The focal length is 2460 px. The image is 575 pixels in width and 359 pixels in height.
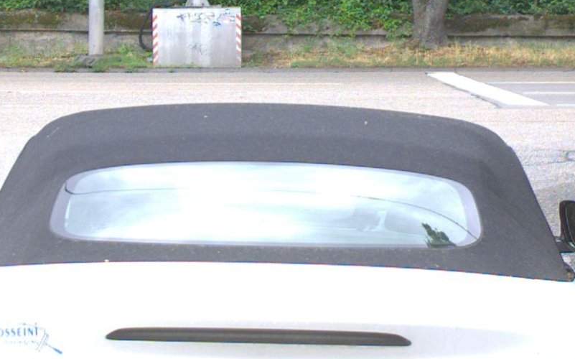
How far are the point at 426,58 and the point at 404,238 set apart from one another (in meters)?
34.8

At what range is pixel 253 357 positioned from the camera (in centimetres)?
471

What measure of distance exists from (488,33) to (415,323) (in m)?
35.9

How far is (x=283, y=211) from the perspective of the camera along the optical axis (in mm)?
4913

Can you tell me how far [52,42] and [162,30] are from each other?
71.9 inches

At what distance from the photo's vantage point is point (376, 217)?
17.5 feet

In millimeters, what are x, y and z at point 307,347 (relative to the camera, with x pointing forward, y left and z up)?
(4709, -39, -319)

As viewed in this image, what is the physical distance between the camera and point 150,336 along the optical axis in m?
4.91

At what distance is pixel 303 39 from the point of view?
40755mm

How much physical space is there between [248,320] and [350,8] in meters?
36.1

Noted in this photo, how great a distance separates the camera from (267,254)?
5.41 meters

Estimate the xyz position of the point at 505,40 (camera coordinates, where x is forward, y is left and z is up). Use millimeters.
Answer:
(40717, -3609, 2287)

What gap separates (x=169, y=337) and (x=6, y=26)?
36125 mm

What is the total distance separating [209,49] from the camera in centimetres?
3910

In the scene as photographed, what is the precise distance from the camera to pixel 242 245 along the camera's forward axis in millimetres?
4821

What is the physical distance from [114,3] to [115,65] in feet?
4.38

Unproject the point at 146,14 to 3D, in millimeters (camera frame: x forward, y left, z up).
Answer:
(40806, 2356, 2720)

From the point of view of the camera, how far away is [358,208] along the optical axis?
543 cm
